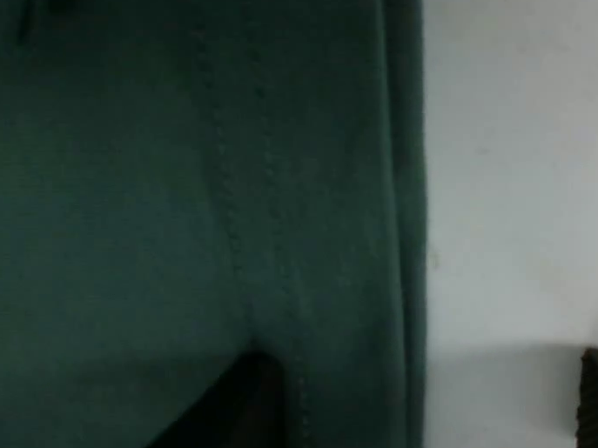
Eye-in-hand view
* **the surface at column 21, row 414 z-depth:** 4.9 inches.
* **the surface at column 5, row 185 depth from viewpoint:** 4.3 inches.
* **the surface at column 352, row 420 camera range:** 4.7 inches.
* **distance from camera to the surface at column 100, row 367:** 4.8 inches.
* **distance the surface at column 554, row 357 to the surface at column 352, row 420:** 1.3 inches.
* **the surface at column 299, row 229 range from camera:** 4.2 inches.
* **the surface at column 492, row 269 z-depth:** 4.3 inches.
